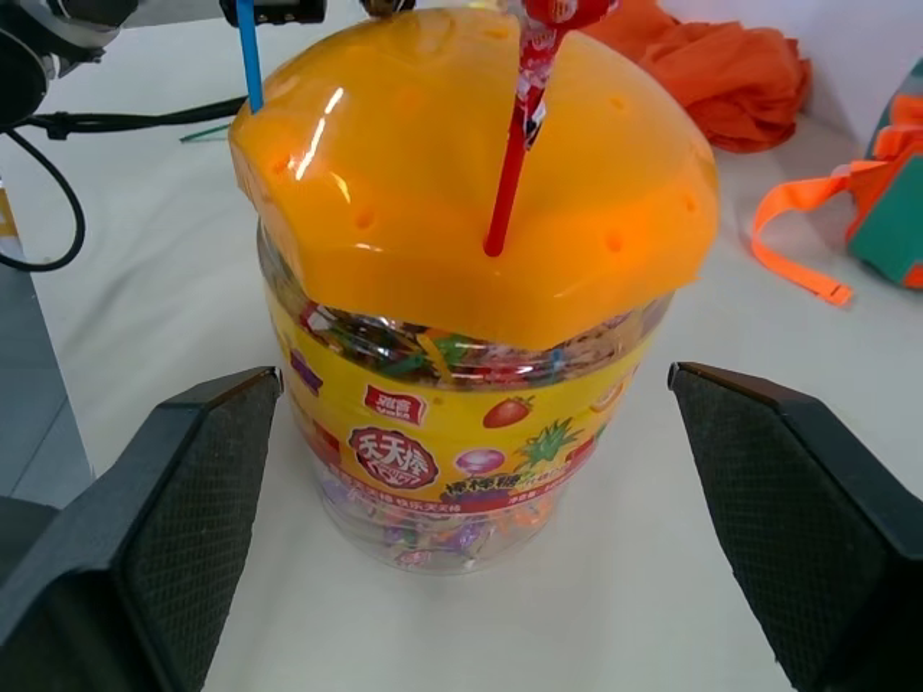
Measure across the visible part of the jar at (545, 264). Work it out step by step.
True span ≈ 13.8 cm
Edge pixels: (274, 328), (718, 225)
Span in the image = √((718 - 274)² + (328 - 225)²) = 456 px
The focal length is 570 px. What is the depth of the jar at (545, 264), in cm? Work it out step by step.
Depth = focal length × true span / span in the image = 570 × 13.8 / 456 = 17.2 cm
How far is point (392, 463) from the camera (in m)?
0.194
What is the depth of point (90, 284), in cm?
38.3
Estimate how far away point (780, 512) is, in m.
0.072
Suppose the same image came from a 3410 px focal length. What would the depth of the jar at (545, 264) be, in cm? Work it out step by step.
Depth = focal length × true span / span in the image = 3410 × 13.8 / 456 = 103.2 cm
